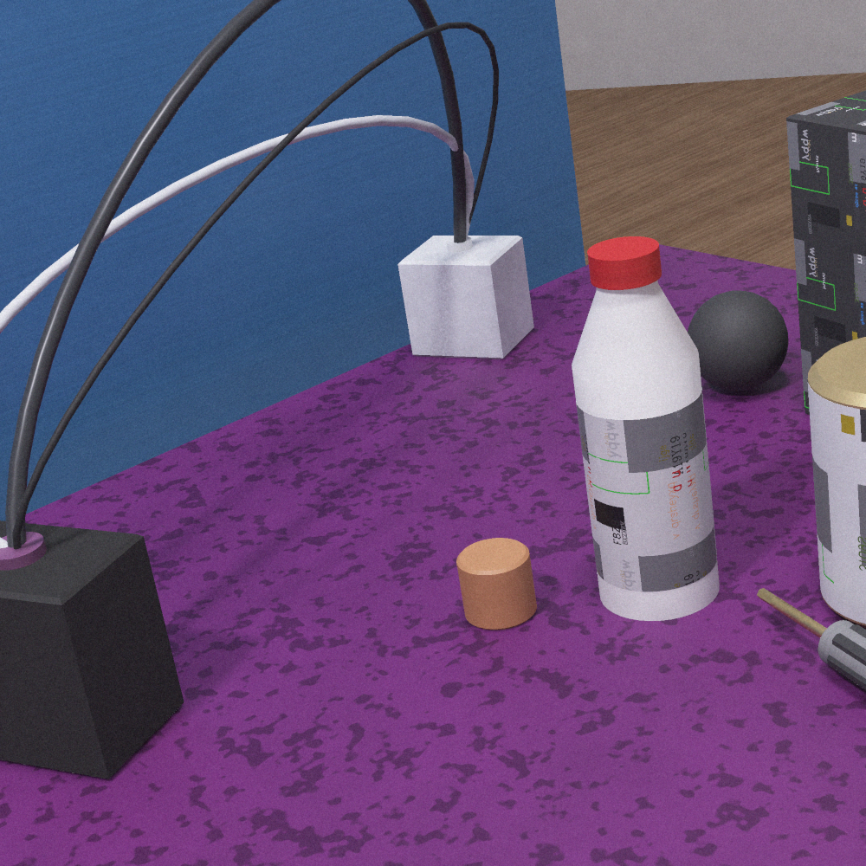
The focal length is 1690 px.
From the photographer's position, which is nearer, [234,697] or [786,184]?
[234,697]

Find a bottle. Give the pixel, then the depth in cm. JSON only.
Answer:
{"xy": [643, 441], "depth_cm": 71.4}

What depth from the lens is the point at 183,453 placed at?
3.280ft

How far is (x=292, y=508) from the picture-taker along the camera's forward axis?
0.909 m

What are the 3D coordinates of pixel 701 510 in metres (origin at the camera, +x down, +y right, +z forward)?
(0.034, 0.117, 0.738)

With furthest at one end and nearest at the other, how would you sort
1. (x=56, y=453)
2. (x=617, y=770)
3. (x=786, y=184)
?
(x=786, y=184), (x=56, y=453), (x=617, y=770)

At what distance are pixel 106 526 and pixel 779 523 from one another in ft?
1.189

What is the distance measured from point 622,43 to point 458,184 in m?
3.376

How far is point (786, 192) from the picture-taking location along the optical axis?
3319 millimetres

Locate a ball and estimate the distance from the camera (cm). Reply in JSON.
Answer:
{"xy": [739, 339], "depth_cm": 92.9}

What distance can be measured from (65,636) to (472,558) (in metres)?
0.190

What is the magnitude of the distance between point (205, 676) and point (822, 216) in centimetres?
38.4

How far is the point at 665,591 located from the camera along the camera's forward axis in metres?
0.744

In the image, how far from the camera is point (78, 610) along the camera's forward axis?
26.48 inches

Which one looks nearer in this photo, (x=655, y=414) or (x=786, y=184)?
(x=655, y=414)

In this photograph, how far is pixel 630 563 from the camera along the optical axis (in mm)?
741

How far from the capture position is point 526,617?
0.763m

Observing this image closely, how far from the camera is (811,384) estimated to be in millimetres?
696

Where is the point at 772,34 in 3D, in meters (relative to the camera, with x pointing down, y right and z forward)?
(-0.974, 0.828, 4.131)
